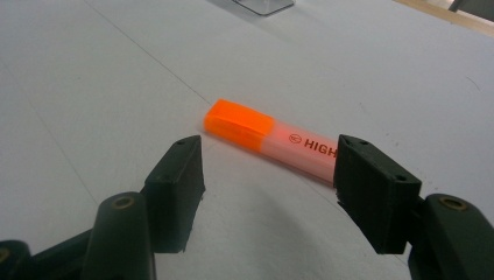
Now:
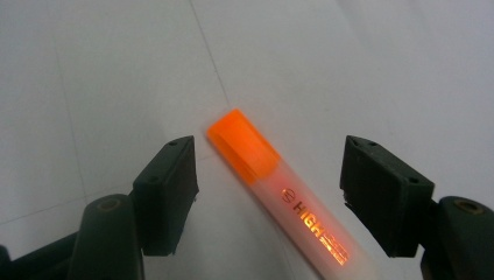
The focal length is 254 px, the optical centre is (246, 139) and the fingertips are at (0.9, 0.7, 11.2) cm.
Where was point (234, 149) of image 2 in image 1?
[234, 121]
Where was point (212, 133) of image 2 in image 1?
[209, 120]
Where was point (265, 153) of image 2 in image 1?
[260, 117]
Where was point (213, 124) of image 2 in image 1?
[206, 113]
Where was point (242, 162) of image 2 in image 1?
[244, 129]
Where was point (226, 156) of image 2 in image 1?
[228, 135]
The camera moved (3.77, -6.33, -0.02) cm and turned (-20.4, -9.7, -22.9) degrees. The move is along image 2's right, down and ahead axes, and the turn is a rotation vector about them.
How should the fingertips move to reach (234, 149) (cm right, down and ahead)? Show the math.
Same point in image 1: (234, 121)
Lens distortion: small
Corrected for the turn = (234, 121) rotated by (20.4, 9.7, 22.9) degrees = (306, 31)
Parallax in y = 31 − 149 = -118 px
Pixels from centre = 31 − 139 = -108 px
Depth = (focal length × move down − pixels from centre × move ahead) / parallax = (254 × (-6.33) − (-108) × (-0.02)) / (-118) = (-1607.82 − 2.16) / (-118) = -1609.98 / (-118) = 13.6 cm
Right of the camera = (x − centre x) × depth / focal length = (234 − 246) × 13.6 / 254 = -0.6 cm
Down from the camera = (y − centre y) × depth / focal length = (149 − 139) × 13.6 / 254 = 0.5 cm
Offset = (right, down, depth) − fingertips = (-0.6, 0.5, 13.6) − (0.9, 0.7, 11.2) = (-1.5, -0.2, 2.4) cm
Between the fingers? no
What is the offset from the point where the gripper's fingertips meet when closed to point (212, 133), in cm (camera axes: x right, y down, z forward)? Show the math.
Same point in image 1: (209, 120)
Lens distortion: small
Corrected for the turn = (209, 120) rotated by (20.4, 9.7, 22.9) degrees = (281, 19)
Parallax in y = 19 − 133 = -114 px
Pixels from centre = 19 − 139 = -120 px
Depth = (focal length × move down − pixels from centre × move ahead) / parallax = (254 × (-6.33) − (-120) × (-0.02)) / (-114) = (-1607.82 − 2.4) / (-114) = -1610.22 / (-114) = 14.1 cm
Right of the camera = (x − centre x) × depth / focal length = (212 − 246) × 14.1 / 254 = -1.9 cm
Down from the camera = (y − centre y) × depth / focal length = (133 − 139) × 14.1 / 254 = -0.3 cm
Offset = (right, down, depth) − fingertips = (-1.9, -0.3, 14.1) − (0.9, 0.7, 11.2) = (-2.8, -1.0, 2.9) cm
Between the fingers? no
